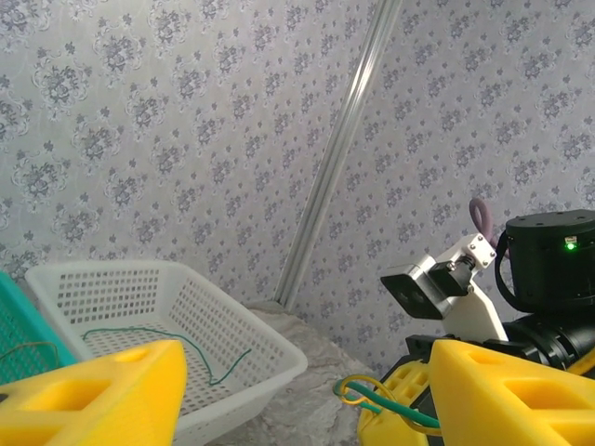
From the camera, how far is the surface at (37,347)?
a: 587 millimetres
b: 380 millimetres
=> b
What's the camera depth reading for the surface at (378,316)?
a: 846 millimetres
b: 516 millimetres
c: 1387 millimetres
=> a
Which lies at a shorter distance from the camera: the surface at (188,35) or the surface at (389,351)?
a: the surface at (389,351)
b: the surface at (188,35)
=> b
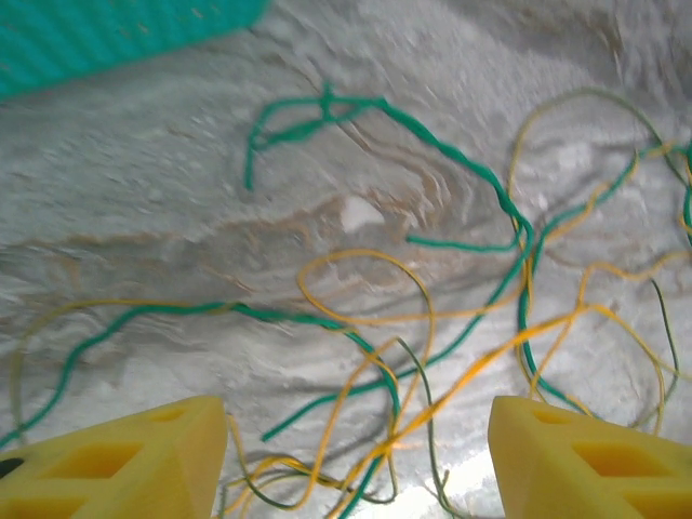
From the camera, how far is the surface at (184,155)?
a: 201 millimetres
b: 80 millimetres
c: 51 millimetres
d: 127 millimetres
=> a
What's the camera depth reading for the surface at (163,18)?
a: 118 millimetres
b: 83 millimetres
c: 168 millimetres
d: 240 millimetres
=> c
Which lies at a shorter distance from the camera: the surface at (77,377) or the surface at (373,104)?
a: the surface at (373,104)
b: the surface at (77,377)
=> b
